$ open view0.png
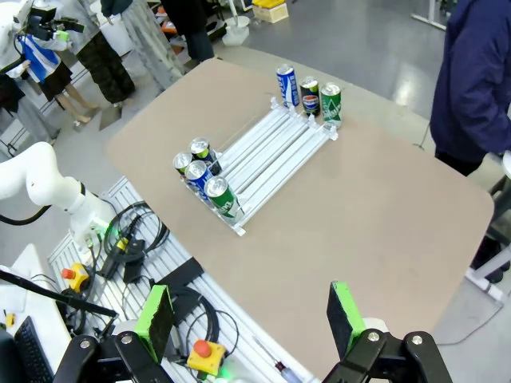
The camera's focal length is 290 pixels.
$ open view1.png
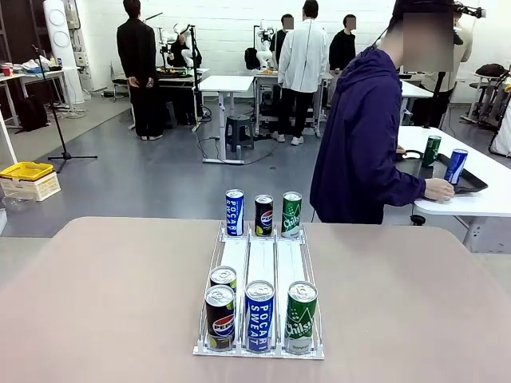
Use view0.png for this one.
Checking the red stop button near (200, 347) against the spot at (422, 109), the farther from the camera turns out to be the spot at (422, 109).
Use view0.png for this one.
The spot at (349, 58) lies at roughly 2.31 m from the camera.
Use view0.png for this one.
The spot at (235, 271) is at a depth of 0.65 m.
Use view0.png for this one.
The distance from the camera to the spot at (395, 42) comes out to 2.31 m.
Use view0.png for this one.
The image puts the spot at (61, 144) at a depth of 2.91 m.
